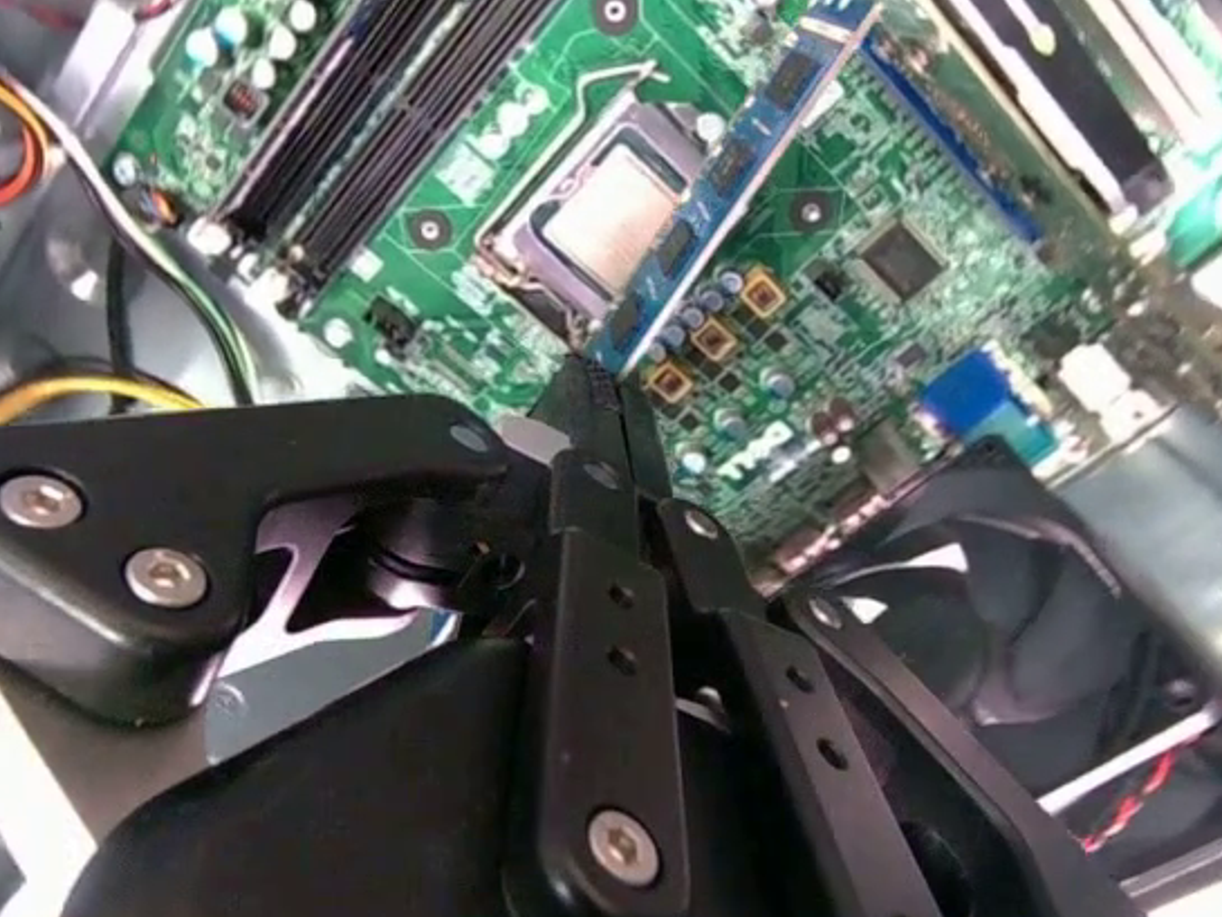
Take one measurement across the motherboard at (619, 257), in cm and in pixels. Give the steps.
True size: about 27.8 cm
Opposite edges: (207, 257), (1211, 257)
Size in pixels = 1211 - 207 = 1004 px
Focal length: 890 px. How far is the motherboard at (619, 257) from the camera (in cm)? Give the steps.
Depth = focal length * true size / size in pixels = 890 * 27.8 / 1004 = 24.6 cm
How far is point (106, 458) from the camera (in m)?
0.082
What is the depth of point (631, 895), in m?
0.062
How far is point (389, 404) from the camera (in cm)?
11.4
